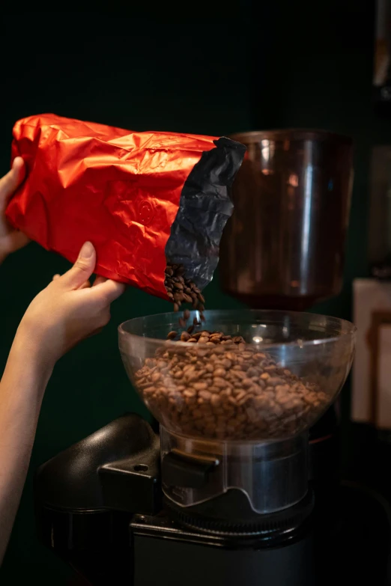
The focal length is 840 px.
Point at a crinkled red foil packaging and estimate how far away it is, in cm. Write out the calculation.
Pixel: (125, 197)
Edge pixels: (13, 159), (226, 219)
Size in the image = √((226 - 13)² + (219 - 159)²) = 221 px
Actual size ≈ 23.2 cm
Depth = focal length · actual size / size in the image = 840 · 23.2 / 221 = 88.2 cm
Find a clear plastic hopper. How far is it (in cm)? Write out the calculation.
Pixel: (240, 397)
Edge pixels: (135, 386), (330, 402)
Size in the image = √((330 - 135)² + (402 - 386)²) = 196 px
Actual size ≈ 18.2 cm
Depth = focal length · actual size / size in the image = 840 · 18.2 / 196 = 78.0 cm
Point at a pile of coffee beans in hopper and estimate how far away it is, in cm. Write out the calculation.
Pixel: (222, 383)
Edge pixels: (158, 350), (306, 425)
Size in the image = √((306 - 158)² + (425 - 350)²) = 166 px
Actual size ≈ 15.0 cm
Depth = focal length · actual size / size in the image = 840 · 15.0 / 166 = 75.9 cm
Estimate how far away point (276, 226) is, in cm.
104.8
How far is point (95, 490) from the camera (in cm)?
83.1
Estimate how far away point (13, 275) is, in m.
1.17
